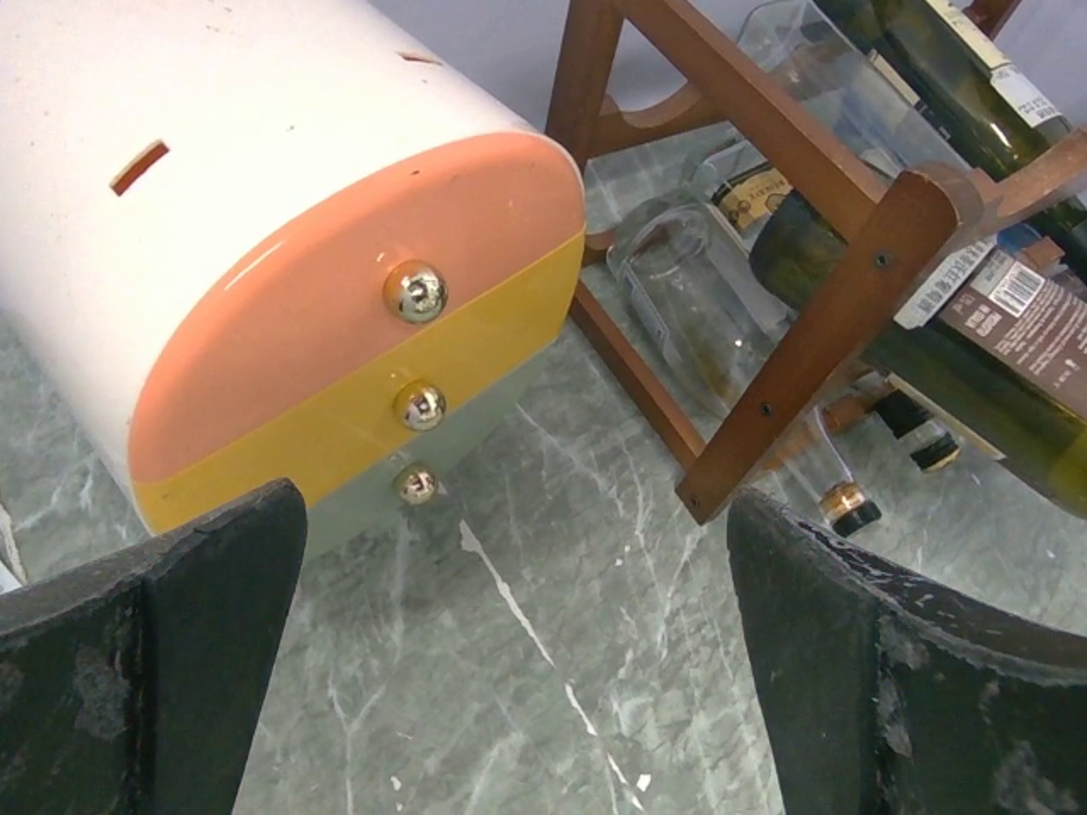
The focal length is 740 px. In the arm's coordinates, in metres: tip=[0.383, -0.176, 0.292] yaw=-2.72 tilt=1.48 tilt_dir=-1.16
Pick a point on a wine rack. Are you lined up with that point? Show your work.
Wine rack: pixel (907, 219)
Spot straight below the gripper: (449, 744)
Gap right in the image: about 0.141 m
Gap up in the image: about 0.139 m
Image right, in the arm's axes = (cos(yaw), sin(yaw)) = (cos(-2.72), sin(-2.72)) = (-0.912, -0.409)
Image up, in the arm's axes = (-sin(yaw), cos(yaw)) = (0.409, -0.912)
Move = gap right * image right + gap up * image up = 0.141 * (-0.912, -0.409) + 0.139 * (0.409, -0.912) = (-0.072, -0.184) m
Target = tip + move = (0.383, -0.176) + (-0.072, -0.184) = (0.311, -0.360) m
Length of the move = sqrt((-0.072)^2 + (-0.184)^2) = 0.198 m
Lined up (within 0.02 m)? 0.198 >= 0.02, so no
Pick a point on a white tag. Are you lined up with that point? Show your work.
White tag: pixel (948, 279)
Spot straight below the gripper: (449, 744)
Gap right in the image: about 0.177 m
Gap up in the image: about 0.143 m
Image right, in the arm's axes = (cos(yaw), sin(yaw)) = (cos(-2.72), sin(-2.72)) = (-0.912, -0.409)
Image up, in the arm's axes = (-sin(yaw), cos(yaw)) = (0.409, -0.912)
Move = gap right * image right + gap up * image up = 0.177 * (-0.912, -0.409) + 0.143 * (0.409, -0.912) = (-0.103, -0.203) m
Target = tip + move = (0.383, -0.176) + (-0.103, -0.203) = (0.280, -0.379) m
Length of the move = sqrt((-0.103)^2 + (-0.203)^2) = 0.228 m
Lined up (within 0.02 m)? 0.228 >= 0.02, so no
